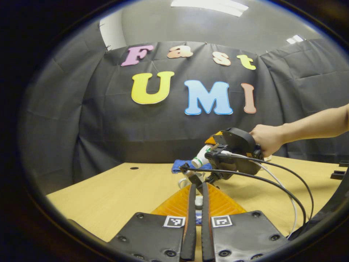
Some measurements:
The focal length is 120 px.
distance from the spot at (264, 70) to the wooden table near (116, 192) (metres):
1.638
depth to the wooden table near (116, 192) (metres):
0.327
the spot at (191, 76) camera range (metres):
0.871
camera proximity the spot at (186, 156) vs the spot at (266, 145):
spot at (266, 145)
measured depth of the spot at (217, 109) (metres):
0.821
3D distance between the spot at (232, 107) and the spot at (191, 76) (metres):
0.456
